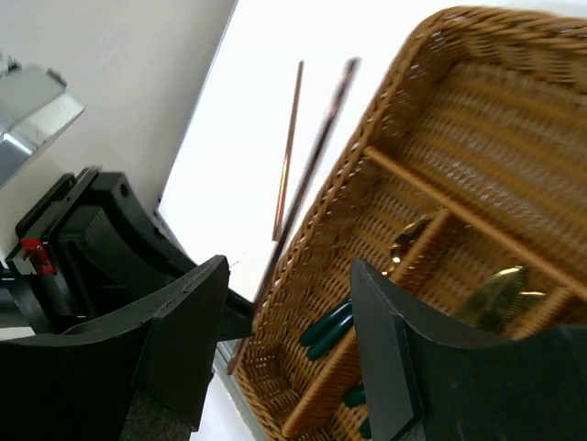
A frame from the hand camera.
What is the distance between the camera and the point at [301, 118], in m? approximately 0.444 m
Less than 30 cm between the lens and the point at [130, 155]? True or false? false
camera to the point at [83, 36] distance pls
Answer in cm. approximately 54.0 cm
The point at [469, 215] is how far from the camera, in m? approximately 0.237 m
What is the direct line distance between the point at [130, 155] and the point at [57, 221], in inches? approximately 22.5 in
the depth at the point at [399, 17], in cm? approximately 36.2 cm
